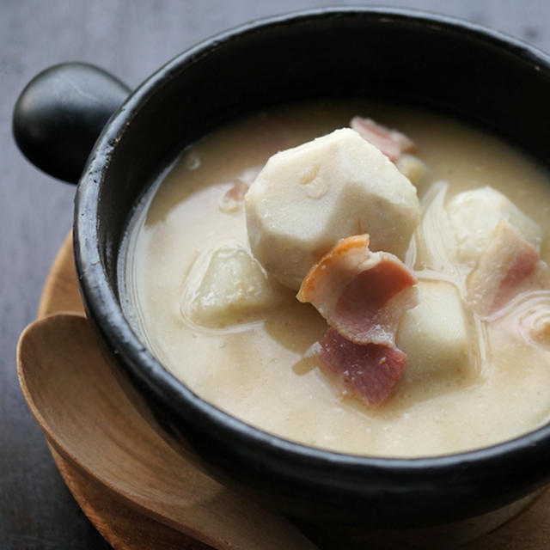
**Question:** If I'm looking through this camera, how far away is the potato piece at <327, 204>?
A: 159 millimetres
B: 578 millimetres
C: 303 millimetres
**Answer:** C: 303 millimetres

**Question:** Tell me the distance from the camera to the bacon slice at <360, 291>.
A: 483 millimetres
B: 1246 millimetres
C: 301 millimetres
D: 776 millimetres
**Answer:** C: 301 millimetres

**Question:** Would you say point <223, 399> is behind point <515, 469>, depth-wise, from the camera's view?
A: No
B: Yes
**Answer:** B: Yes

